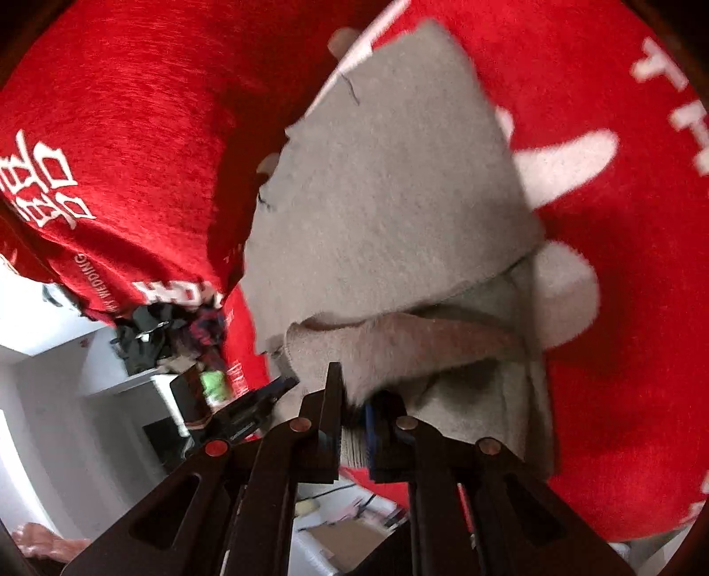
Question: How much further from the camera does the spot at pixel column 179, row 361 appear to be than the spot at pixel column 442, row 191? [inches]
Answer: 28.8 inches

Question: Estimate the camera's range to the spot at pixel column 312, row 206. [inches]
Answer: 9.8 inches

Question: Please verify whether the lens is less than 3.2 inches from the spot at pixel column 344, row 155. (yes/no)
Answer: No

